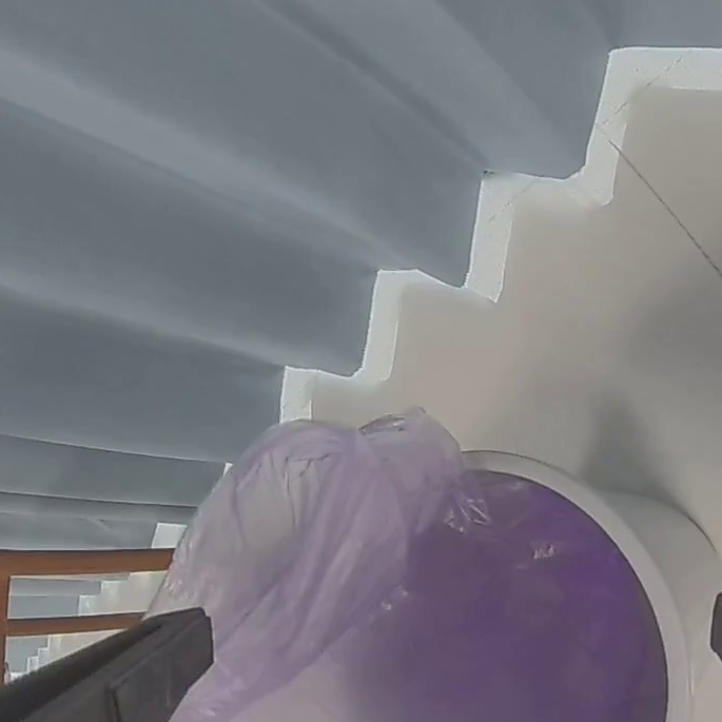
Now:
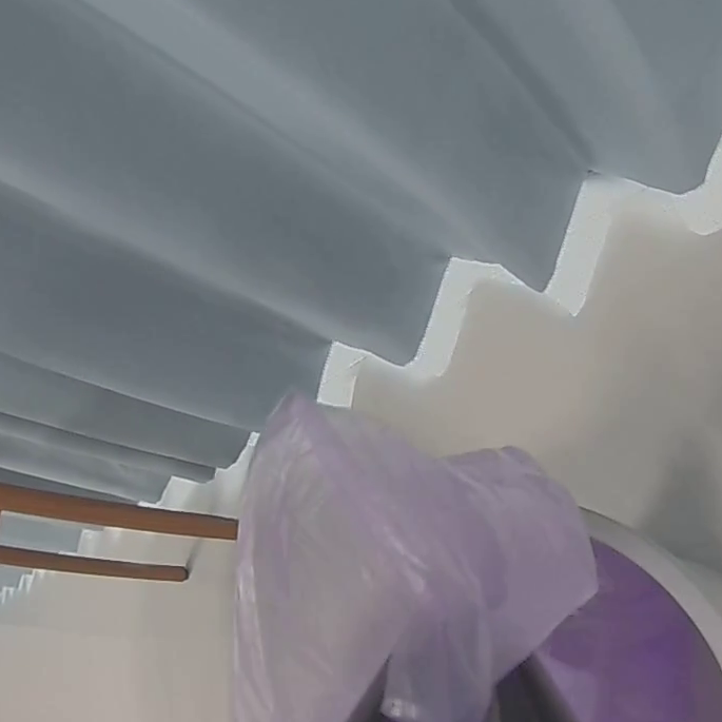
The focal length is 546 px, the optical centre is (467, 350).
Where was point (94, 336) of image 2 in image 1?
[65, 401]
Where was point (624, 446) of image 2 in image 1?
[556, 408]
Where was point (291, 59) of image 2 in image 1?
[203, 128]
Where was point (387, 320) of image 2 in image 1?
[329, 338]
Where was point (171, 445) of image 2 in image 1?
[152, 491]
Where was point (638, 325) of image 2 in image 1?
[549, 300]
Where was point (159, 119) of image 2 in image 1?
[94, 194]
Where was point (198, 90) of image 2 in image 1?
[124, 162]
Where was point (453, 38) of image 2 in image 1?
[339, 81]
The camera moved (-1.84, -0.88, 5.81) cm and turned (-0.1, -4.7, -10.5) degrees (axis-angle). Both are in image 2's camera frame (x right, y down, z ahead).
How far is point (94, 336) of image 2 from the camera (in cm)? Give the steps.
Match in image 1: (65, 401)
Lens distortion: too large to triangulate
Depth: about 49.2 cm
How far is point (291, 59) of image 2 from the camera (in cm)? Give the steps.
Match in image 1: (203, 128)
Lens distortion: too large to triangulate
Depth: about 29.2 cm
